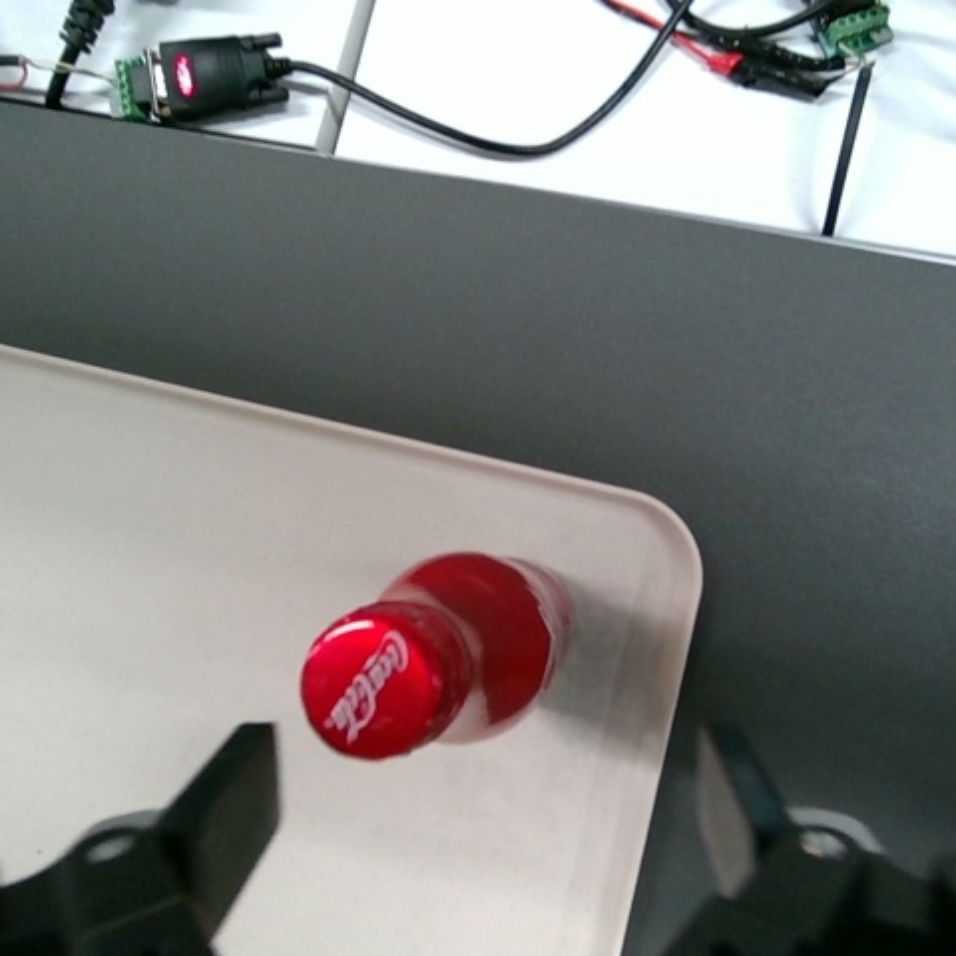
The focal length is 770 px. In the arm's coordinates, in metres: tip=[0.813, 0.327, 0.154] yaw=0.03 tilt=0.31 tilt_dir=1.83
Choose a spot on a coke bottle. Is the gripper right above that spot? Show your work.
Coke bottle: pixel (425, 668)
Spot straight below the gripper: (500, 719)
Error right in the picture ≈ -0.008 m
Error up in the picture ≈ 0.016 m
Picture right, in the arm's axes = (cos(yaw), sin(yaw)) = (cos(0.03), sin(0.03)) = (1.000, 0.030)
Picture up, in the arm's axes = (-sin(yaw), cos(yaw)) = (-0.030, 1.000)
Move = error right × picture right + error up × picture up = -0.008 × (1.000, 0.030) + 0.016 × (-0.030, 1.000) = (-0.008, 0.016) m
Target = tip + move = (0.813, 0.327) + (-0.008, 0.016) = (0.805, 0.343) m
Length of the move = √((-0.008)² + 0.016²) = 0.018 m
Lined up (within 0.02 m)? 0.018 < 0.02, so yes
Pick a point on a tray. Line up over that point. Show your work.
Tray: pixel (124, 538)
Spot straight below the gripper: (500, 719)
Error right in the picture ≈ -0.183 m
Error up in the picture ≈ 0.061 m
Picture right, in the arm's axes = (cos(yaw), sin(yaw)) = (cos(0.03), sin(0.03)) = (1.000, 0.030)
Picture up, in the arm's axes = (-sin(yaw), cos(yaw)) = (-0.030, 1.000)
Move = error right × picture right + error up × picture up = -0.183 × (1.000, 0.030) + 0.061 × (-0.030, 1.000) = (-0.185, 0.056) m
Target = tip + move = (0.813, 0.327) + (-0.185, 0.056) = (0.628, 0.383) m
Length of the move = √((-0.185)² + 0.056²) = 0.193 m
Lined up before the move (within 0.02 m)? 0.193 ≥ 0.02, so no
